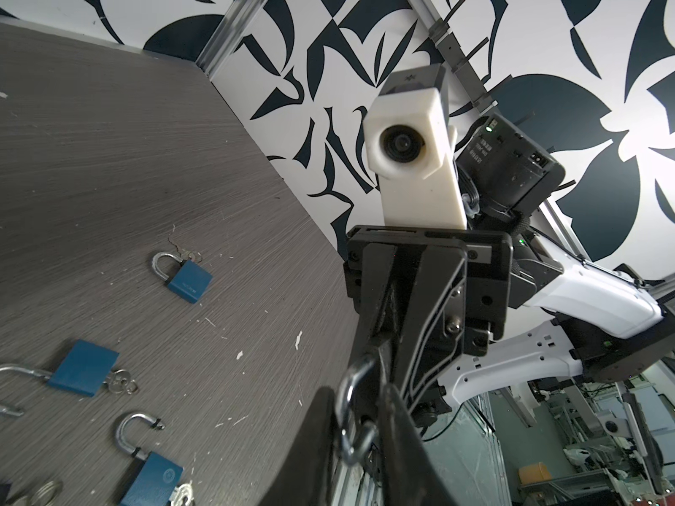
If I'm looking through this camera, how far away is the spot at pixel column 488, row 79? Answer in millimetres.

545

Report the depth value at the spot at pixel column 186, row 165. Answer in millimetres.

490

depth of the spot at pixel column 508, row 268
Answer in millimetres.

151

The spot at pixel column 424, row 76 is how far from the camera? Answer in millimetres.

124

Compare the depth of the spot at pixel column 290, row 29 and the spot at pixel column 645, row 125; which is closer to the camera?

spot at pixel column 645, row 125

